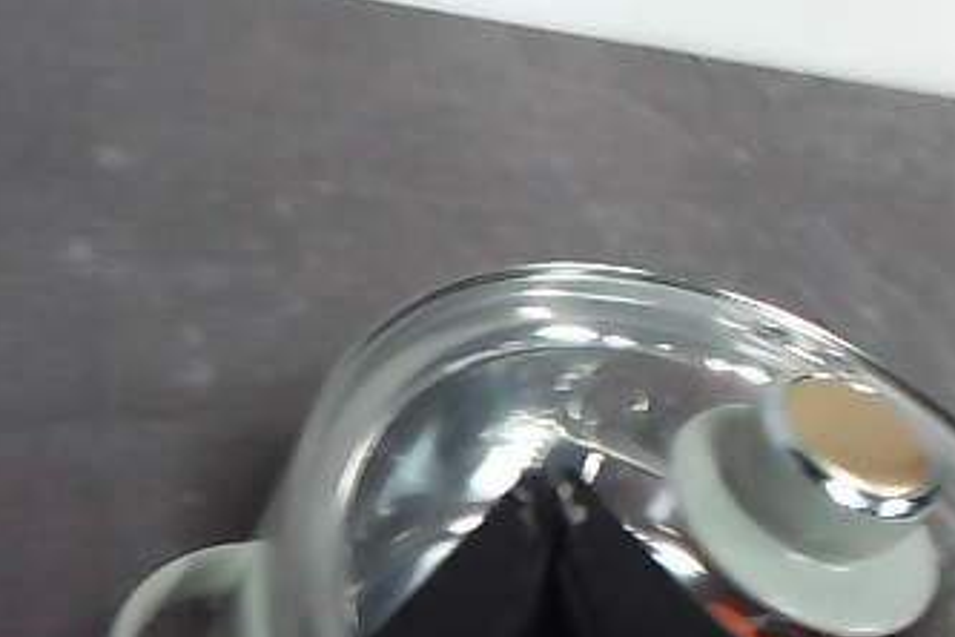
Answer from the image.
Prompt: Quick one: lateral offset from the jaws to the knob near x=830, y=474 (mm)?
Response: right: 62

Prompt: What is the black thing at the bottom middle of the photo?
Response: The gripper's fingers

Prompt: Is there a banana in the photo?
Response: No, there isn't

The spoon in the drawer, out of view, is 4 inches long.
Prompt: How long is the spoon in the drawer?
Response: 4 inches

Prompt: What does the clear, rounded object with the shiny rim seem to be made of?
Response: It seems to be made of clear glass.

Prompt: What's the camera's distance to the knob near x=830, y=474 (mm)? Leave out the unit.
Response: 287

